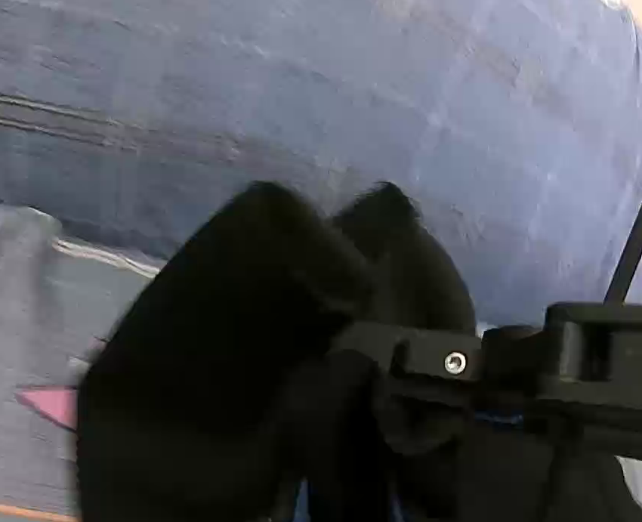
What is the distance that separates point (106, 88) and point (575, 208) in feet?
1.637

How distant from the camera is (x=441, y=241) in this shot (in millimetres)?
445

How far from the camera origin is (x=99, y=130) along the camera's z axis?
0.993ft

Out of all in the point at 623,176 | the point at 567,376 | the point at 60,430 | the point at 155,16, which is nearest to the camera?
the point at 567,376

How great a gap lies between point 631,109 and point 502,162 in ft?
0.813

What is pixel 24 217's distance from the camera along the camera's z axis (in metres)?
0.278

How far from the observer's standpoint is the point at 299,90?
1.127ft

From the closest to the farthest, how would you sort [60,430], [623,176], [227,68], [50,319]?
1. [60,430]
2. [50,319]
3. [227,68]
4. [623,176]

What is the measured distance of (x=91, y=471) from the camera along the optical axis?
161mm

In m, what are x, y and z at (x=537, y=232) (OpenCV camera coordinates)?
(0.243, -0.041, 0.487)

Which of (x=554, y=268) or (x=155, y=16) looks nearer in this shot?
(x=155, y=16)

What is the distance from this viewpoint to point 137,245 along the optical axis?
14.17 inches

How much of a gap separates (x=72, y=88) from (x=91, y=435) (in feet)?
0.791

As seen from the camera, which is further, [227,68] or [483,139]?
[483,139]

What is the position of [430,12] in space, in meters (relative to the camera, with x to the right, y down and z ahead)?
(0.087, -0.220, 0.353)

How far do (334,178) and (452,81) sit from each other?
0.141 m

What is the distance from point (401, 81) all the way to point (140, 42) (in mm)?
209

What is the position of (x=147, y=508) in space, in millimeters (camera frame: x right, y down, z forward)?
(-71, 94, 155)

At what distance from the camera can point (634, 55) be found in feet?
1.526

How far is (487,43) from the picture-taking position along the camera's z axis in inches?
15.05

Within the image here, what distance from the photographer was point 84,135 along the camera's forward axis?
301 mm

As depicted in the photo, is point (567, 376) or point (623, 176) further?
point (623, 176)

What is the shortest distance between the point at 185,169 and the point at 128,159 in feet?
0.149
